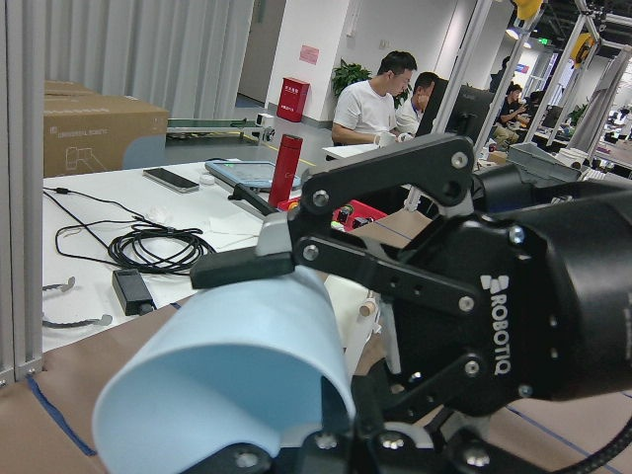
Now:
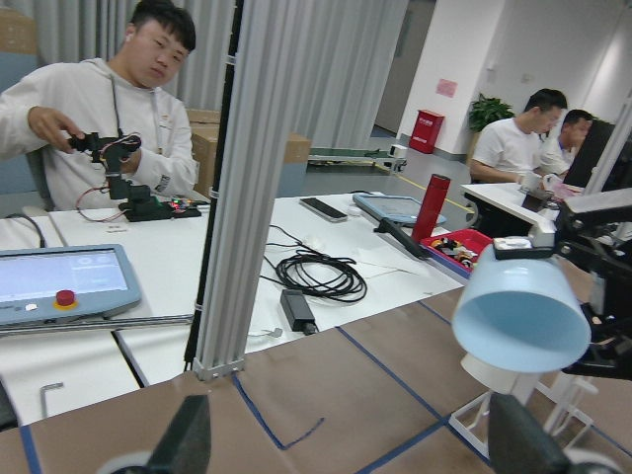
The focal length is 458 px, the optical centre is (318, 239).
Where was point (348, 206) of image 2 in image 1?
[200, 175]
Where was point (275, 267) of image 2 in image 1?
[107, 246]
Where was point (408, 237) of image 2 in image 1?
[264, 202]
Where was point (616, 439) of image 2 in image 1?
hidden
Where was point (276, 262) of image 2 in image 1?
[108, 241]
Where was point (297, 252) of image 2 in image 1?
[134, 227]
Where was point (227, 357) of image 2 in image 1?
[16, 359]
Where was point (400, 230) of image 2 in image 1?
[256, 196]
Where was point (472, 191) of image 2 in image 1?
[331, 152]
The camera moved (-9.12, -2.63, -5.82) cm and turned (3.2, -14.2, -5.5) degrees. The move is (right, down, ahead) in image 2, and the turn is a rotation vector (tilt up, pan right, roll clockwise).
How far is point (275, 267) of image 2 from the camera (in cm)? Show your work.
Match in image 1: (107, 246)
Lens distortion: small
With the camera's turn undone = (107, 246) rotated by (-3.2, 14.2, 5.5) degrees = (232, 257)
Shift in x = 232 - 275 = -43 px
Pixels from centre = 232 - 318 = -86 px
Depth = (focal length · move right - pixels from centre · move ahead) / shift = (458 · (-9.12) - (-86) · (-5.82)) / (-43) = (-4176.96 - 500.52) / (-43) = -4677.48 / (-43) = 108.8 cm
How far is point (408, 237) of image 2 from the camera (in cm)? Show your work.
Match in image 1: (264, 202)
Lens distortion: small
With the camera's turn undone = (264, 202) rotated by (-3.2, 14.2, 5.5) degrees = (381, 228)
Shift in x = 381 - 408 = -27 px
Pixels from centre = 381 - 318 = 63 px
Depth = (focal length · move right - pixels from centre · move ahead) / shift = (458 · (-9.12) - 63 · (-5.82)) / (-27) = (-4176.96 - (-366.66)) / (-27) = -3810.3 / (-27) = 141.1 cm
